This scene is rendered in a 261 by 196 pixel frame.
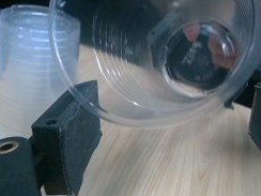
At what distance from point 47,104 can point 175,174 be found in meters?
0.206

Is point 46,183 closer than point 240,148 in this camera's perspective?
Yes

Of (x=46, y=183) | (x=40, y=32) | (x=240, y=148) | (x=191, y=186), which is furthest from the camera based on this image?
(x=240, y=148)

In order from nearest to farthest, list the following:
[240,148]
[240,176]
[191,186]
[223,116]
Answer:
[191,186]
[240,176]
[240,148]
[223,116]

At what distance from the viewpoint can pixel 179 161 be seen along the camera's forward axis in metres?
0.325

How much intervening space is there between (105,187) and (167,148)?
0.366ft

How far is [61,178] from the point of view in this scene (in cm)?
7.6

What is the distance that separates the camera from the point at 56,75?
159 millimetres

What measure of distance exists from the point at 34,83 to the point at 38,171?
99 millimetres

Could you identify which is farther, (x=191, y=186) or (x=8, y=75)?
(x=191, y=186)

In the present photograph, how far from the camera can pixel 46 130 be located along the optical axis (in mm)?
72

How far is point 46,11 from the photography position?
0.167 metres

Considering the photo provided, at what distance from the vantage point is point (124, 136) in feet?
1.142

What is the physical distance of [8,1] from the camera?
4.363 feet

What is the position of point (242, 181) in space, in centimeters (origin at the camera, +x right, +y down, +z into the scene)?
(15.7, 11.7, 31.5)

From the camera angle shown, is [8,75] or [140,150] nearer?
[8,75]

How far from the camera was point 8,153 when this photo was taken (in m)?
0.069

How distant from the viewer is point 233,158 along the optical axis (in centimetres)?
35.0

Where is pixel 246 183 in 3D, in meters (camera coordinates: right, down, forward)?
(0.162, 0.120, 0.312)

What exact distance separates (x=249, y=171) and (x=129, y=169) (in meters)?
0.181

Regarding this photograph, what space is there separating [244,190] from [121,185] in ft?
0.547

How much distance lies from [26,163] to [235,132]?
0.408 m

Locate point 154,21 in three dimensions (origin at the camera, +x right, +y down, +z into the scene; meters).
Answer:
(0.015, -0.048, 0.145)
